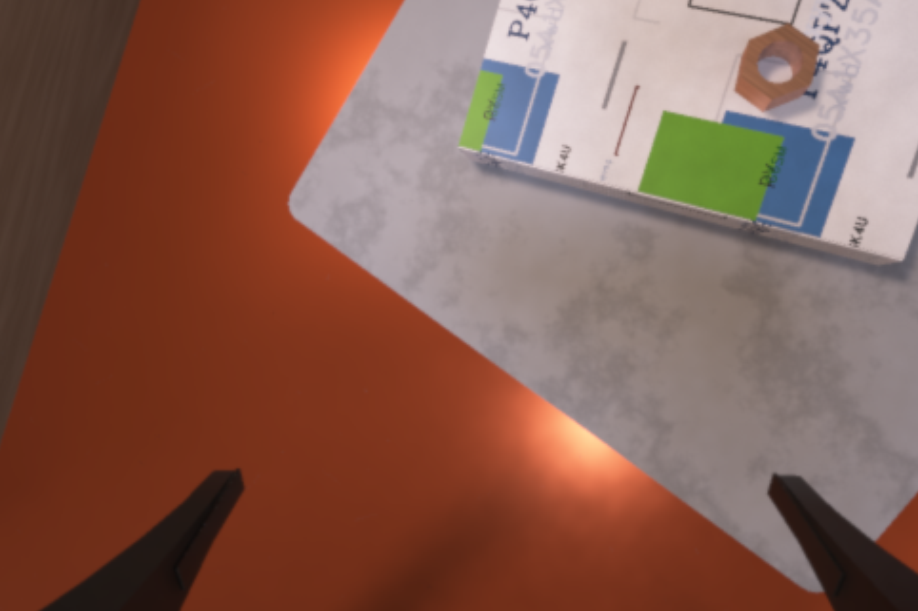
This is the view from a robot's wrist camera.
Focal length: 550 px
Is the book beyond where the jaws end up after a 20 in advance along their pointing direction? (yes/no)
no
Relative to the hand, does the book fall on the left or right?
The book? right.
What horizontal-and-vertical displacement aligns the gripper with the nut? Roughly is fine.
Approximately 6 in right and 3 in up.
Along the tool's pointing axis, how far past the tip is the nut? Roughly is fine.
Estimated 9 in.
how much left or right till im lined up with point (x=86, y=231)
Roughly is fine.
12 in left, approximately.
To point directly at the book, which way does the arm need to shift in the wrist camera view, upward or downward?
Nudge it up.
